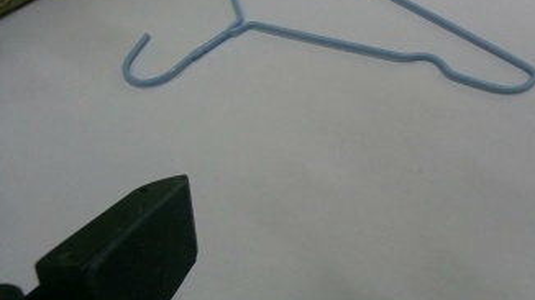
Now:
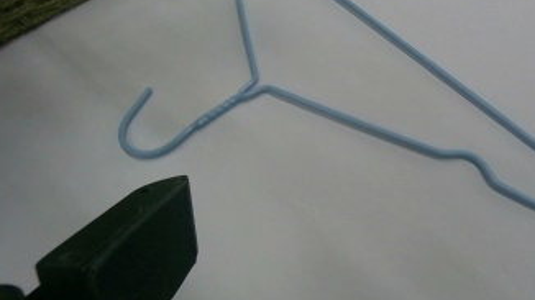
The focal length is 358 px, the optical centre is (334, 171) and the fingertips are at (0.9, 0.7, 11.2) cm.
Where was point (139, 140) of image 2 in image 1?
[142, 73]
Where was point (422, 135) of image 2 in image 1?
[387, 45]
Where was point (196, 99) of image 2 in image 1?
[189, 38]
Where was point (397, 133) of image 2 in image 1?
[366, 46]
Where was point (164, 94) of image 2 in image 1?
[161, 37]
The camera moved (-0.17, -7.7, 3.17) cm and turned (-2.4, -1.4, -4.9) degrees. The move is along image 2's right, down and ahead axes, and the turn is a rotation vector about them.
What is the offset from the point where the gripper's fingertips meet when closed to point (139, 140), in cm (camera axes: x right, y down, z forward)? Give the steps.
Match in image 1: (142, 73)
Lens distortion: small
Without the rotation = (142, 73) rotated by (2.4, 1.4, 4.9) degrees = (160, 42)
Shift in y = 42 − 140 = -98 px
Pixels from centre = 42 − 171 = -129 px
Depth = (focal length × move down − pixels from centre × move ahead) / shift = (358 × (-7.7) − (-129) × 3.17) / (-98) = (-2756.6 − (-408.93)) / (-98) = -2347.67 / (-98) = 24.0 cm
Right of the camera = (x − centre x) × depth / focal length = (139 − 334) × 24.0 / 358 = -13.1 cm
Down from the camera = (y − centre y) × depth / focal length = (140 − 171) × 24.0 / 358 = -2.1 cm
From the fingertips = (right, down, depth) − fingertips = (-13.1, -2.1, 24.0) − (0.9, 0.7, 11.2) = (-14.0, -2.8, 12.8) cm
Would the fingertips close on that exact spot? no
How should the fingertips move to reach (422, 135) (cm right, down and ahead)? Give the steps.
Match in image 1: (387, 45)
Lens distortion: small
Without the rotation = (387, 45) rotated by (2.4, 1.4, 4.9) degrees = (408, 33)
Shift in y = 33 − 135 = -102 px
Pixels from centre = 33 − 171 = -138 px
Depth = (focal length × move down − pixels from centre × move ahead) / shift = (358 × (-7.7) − (-138) × 3.17) / (-102) = (-2756.6 − (-437.46)) / (-102) = -2319.14 / (-102) = 22.7 cm
Right of the camera = (x − centre x) × depth / focal length = (422 − 334) × 22.7 / 358 = 5.6 cm
Down from the camera = (y − centre y) × depth / focal length = (135 − 171) × 22.7 / 358 = -2.3 cm
From the fingertips = (right, down, depth) − fingertips = (5.6, -2.3, 22.7) − (0.9, 0.7, 11.2) = (4.7, -3.0, 11.5) cm
Would the fingertips close on that exact spot? no
